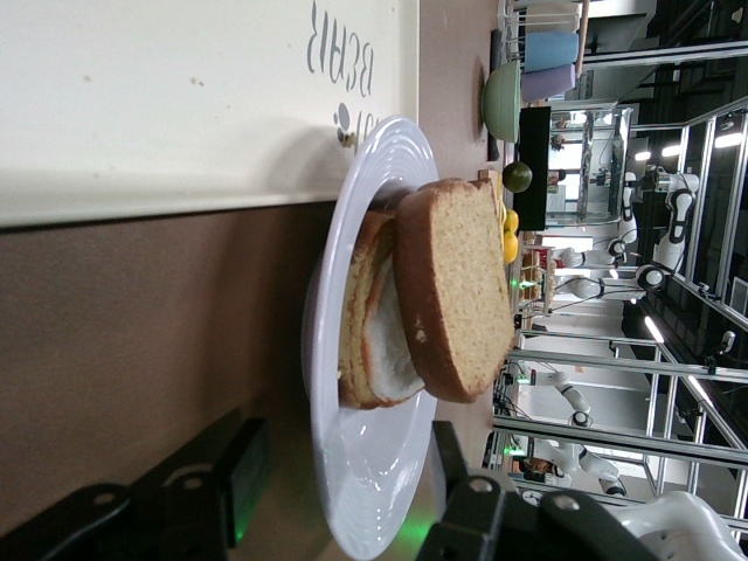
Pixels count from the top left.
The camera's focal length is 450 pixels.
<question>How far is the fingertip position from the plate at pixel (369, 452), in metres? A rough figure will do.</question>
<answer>0.08 metres.</answer>
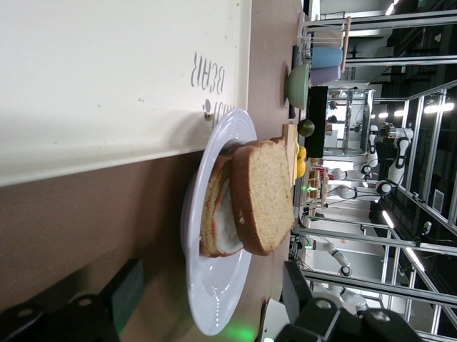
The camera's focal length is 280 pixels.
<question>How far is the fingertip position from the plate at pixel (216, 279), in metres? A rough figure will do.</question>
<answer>0.13 metres.</answer>
